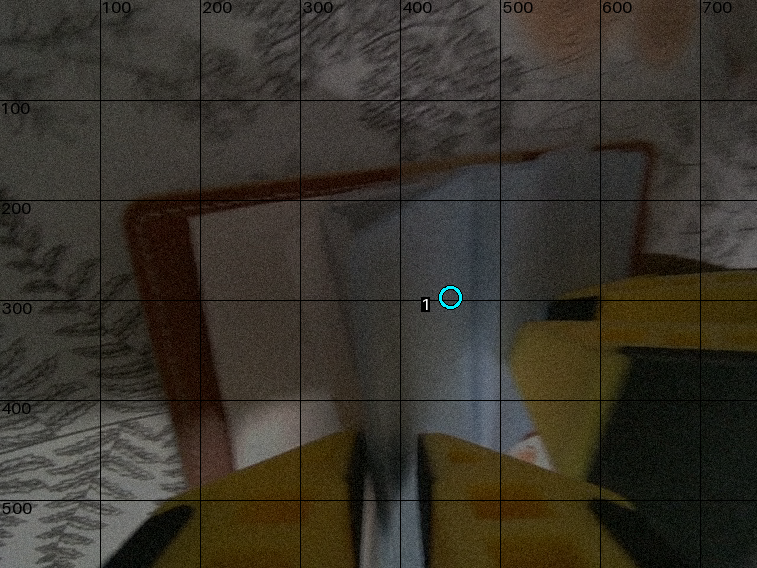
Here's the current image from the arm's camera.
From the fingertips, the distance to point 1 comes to 0.04 metres.
